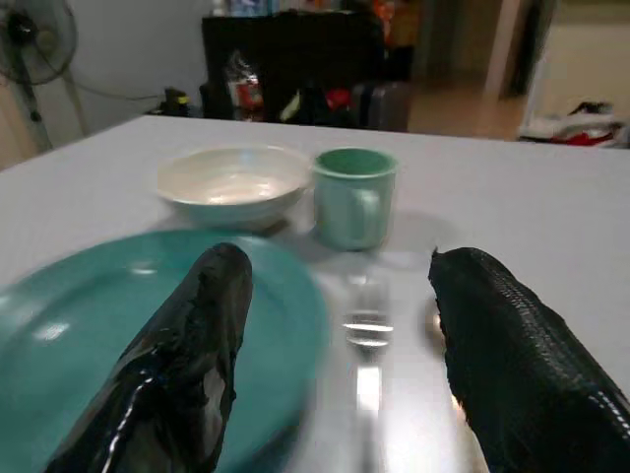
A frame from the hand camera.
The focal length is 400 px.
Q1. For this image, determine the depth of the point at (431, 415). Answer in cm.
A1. Depth: 21.6 centimetres.

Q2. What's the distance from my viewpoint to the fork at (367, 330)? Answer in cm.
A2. Somewhere near 26.7 centimetres.

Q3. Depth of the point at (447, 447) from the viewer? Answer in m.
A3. Somewhere near 0.200 metres.

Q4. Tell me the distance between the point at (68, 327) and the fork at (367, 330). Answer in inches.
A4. Roughly 7.8 inches in a straight line.

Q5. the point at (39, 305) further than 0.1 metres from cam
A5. yes

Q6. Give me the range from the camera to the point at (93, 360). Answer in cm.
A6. 24.4 centimetres from the camera.

